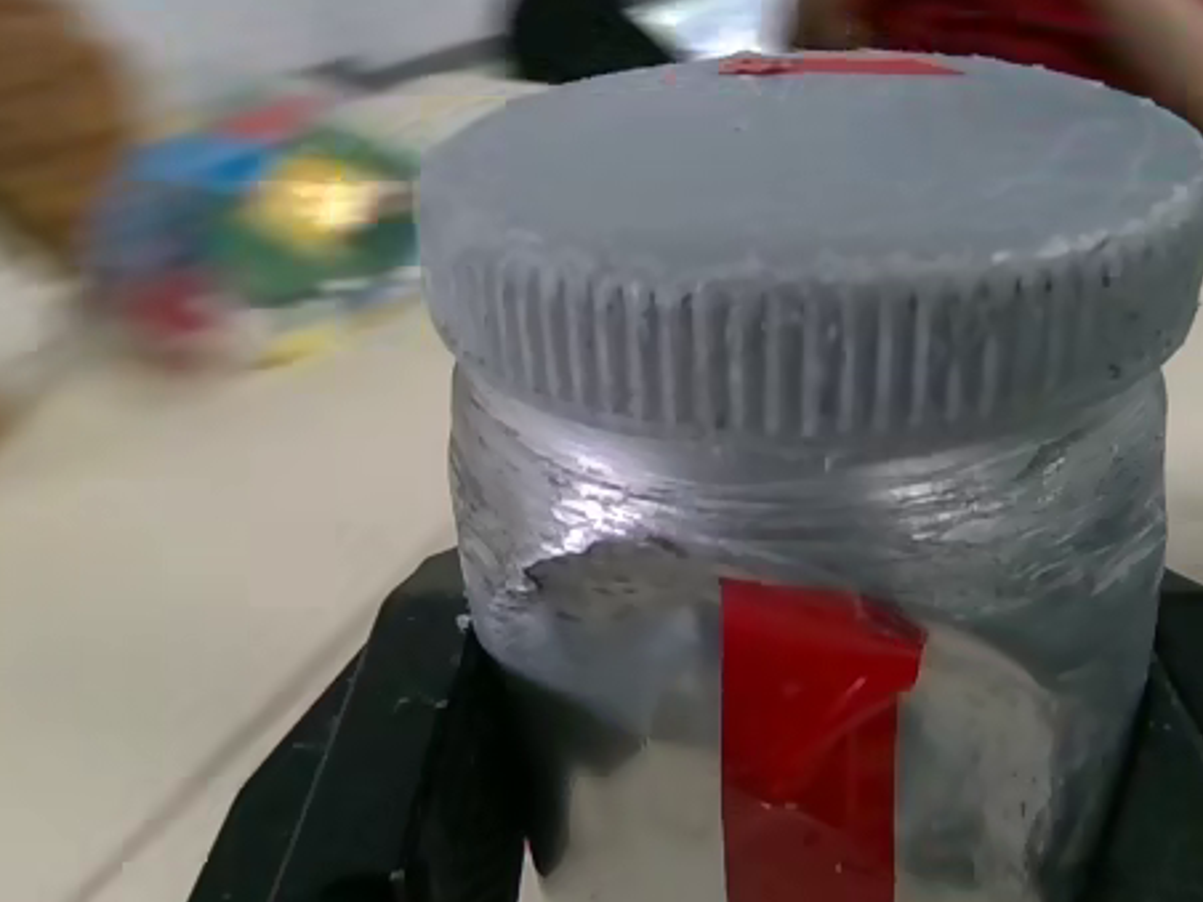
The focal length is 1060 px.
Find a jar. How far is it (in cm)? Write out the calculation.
Location: (813, 852)
Opposite edges: (467, 586), (1156, 586)
Apparent size = 1156 - 467 = 689 px
Actual size ~ 4.4 cm
Depth = focal length * actual size / apparent size = 1060 * 4.4 / 689 = 6.8 cm
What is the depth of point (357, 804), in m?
0.062
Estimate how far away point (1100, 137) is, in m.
0.065
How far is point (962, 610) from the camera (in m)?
0.059
